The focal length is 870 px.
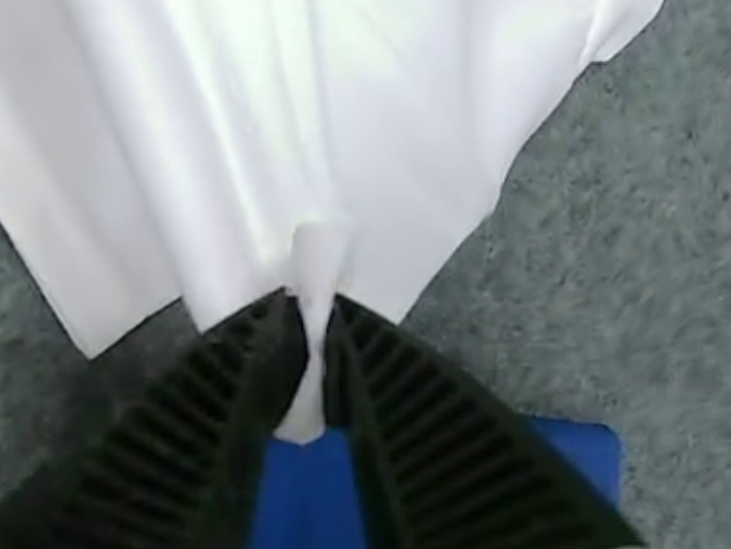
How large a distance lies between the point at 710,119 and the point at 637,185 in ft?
0.128

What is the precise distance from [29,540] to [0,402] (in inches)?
4.63

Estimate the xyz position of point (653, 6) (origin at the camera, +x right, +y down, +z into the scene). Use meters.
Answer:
(0.085, -0.079, 0.253)

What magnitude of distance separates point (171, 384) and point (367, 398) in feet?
0.081

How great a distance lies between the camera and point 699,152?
11.69 inches

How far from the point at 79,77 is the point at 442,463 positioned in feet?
0.425

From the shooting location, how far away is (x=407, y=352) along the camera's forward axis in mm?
118

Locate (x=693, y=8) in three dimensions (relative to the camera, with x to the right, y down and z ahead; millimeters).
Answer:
(108, -87, 279)

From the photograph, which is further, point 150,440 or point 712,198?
point 712,198

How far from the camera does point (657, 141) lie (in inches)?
11.22

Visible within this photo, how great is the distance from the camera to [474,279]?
0.856 feet

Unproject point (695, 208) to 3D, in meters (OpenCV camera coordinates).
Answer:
(0.115, -0.023, 0.302)

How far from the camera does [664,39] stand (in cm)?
27.6

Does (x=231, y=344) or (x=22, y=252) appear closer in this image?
(x=231, y=344)

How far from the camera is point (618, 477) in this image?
0.272 metres

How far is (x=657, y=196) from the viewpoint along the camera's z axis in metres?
0.291

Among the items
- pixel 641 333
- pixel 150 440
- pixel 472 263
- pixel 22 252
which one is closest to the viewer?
pixel 150 440

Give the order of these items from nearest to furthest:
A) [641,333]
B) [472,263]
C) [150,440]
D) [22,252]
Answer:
1. [150,440]
2. [22,252]
3. [472,263]
4. [641,333]

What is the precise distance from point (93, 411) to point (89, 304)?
26 millimetres

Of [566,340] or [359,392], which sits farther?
[566,340]

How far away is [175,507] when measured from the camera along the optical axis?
0.301ft

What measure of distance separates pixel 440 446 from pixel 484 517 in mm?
12

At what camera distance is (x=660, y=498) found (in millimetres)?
334
